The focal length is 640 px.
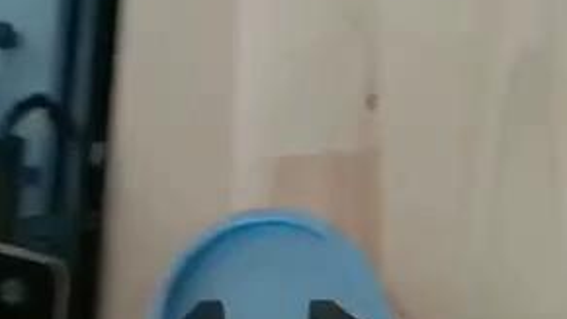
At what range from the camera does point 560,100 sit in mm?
182

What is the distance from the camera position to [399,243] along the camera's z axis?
183mm

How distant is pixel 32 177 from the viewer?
21.4cm

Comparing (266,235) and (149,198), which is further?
(149,198)

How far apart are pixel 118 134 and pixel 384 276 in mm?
109

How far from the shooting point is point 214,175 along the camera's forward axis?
0.685ft

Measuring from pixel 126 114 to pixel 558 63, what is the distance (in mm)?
140

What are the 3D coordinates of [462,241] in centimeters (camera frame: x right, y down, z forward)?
(4.9, 2.3, 17.8)

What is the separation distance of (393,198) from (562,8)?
7.0 centimetres

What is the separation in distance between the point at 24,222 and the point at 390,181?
0.385 feet

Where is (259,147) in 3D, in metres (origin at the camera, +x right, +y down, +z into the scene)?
(-0.008, -0.004, 0.207)

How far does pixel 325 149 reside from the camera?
0.654 feet

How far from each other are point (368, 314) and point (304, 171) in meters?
0.061

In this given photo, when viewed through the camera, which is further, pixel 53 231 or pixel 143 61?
pixel 143 61

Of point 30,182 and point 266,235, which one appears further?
point 30,182

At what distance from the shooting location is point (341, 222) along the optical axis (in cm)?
19.0

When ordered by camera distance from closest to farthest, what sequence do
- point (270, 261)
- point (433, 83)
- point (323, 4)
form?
point (270, 261), point (433, 83), point (323, 4)

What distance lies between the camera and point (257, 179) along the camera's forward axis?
0.203 meters

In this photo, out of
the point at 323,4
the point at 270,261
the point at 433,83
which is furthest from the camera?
the point at 323,4

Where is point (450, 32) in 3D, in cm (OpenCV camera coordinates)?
(4.9, -3.7, 19.9)

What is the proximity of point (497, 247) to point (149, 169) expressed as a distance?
0.114 metres

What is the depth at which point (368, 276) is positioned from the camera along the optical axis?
151 millimetres

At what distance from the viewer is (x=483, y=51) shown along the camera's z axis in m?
0.194
